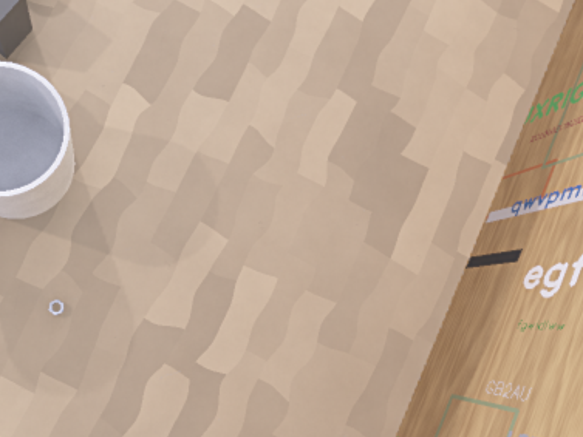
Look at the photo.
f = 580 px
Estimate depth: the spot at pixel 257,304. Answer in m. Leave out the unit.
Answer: 0.435
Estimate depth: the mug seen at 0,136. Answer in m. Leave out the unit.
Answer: 0.388
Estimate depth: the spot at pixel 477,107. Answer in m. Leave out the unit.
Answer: 0.526
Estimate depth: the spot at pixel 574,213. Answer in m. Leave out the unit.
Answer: 0.544
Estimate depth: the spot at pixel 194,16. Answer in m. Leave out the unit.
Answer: 0.456
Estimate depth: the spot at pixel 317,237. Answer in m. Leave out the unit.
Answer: 0.460
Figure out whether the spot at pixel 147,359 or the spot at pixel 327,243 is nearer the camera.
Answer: spot at pixel 147,359
